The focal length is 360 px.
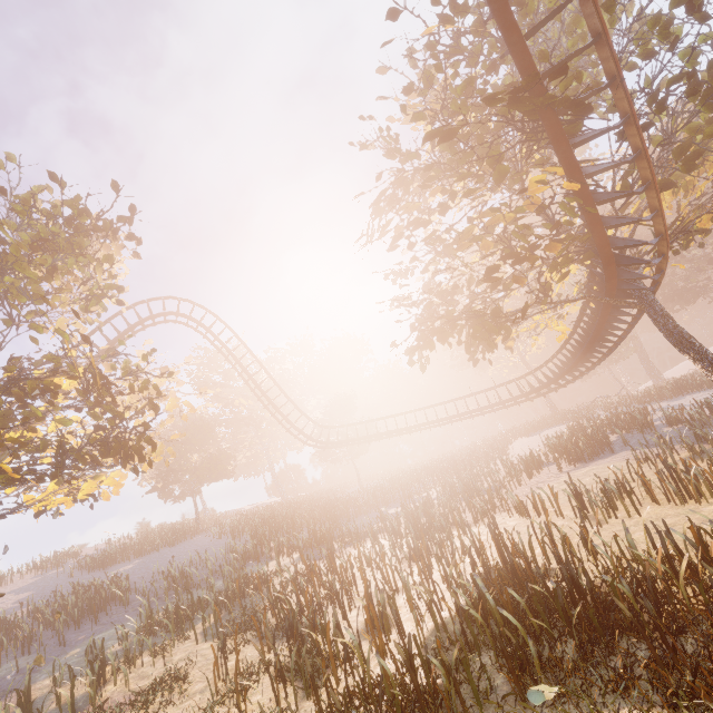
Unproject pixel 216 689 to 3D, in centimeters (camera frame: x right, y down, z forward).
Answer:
(-323, 769, 824)

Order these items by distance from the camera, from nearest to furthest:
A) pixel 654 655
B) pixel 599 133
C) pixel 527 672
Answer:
pixel 654 655, pixel 527 672, pixel 599 133

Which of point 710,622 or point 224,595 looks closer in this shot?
point 710,622

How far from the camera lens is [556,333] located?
68.7 meters

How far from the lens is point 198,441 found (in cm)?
4159

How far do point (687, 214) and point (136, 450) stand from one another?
2285cm

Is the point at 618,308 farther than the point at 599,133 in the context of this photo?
Yes

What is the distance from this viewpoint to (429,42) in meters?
13.2

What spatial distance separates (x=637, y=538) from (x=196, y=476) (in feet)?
133

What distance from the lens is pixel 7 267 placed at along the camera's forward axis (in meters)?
10.8

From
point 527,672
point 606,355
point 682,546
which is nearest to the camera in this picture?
point 527,672

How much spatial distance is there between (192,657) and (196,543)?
2429 centimetres

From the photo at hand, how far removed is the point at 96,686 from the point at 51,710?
3.78 ft

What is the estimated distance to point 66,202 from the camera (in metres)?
12.1

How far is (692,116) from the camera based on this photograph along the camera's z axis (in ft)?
34.1

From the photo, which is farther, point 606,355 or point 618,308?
point 606,355

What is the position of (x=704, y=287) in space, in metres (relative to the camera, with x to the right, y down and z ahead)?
(39.46, -7.77, 40.41)

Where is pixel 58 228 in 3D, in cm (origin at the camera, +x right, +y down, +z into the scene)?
(-942, -403, 1127)

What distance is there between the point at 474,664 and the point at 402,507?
12.1m

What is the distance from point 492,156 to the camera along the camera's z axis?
991cm

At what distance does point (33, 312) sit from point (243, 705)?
1266 centimetres

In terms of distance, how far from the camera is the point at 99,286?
43.3 feet

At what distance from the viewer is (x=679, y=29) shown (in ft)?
34.5
